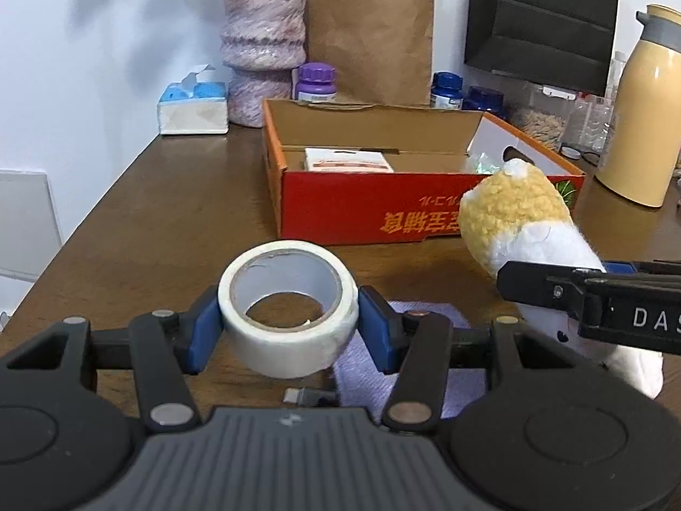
1. To get the white tape roll sliding away from the white plush toy, which side of it do I hit, right or left, camera view?
right
2. To keep a napkin apart from the white plush toy, which side of the photo, right or left, should it be placed on?
left
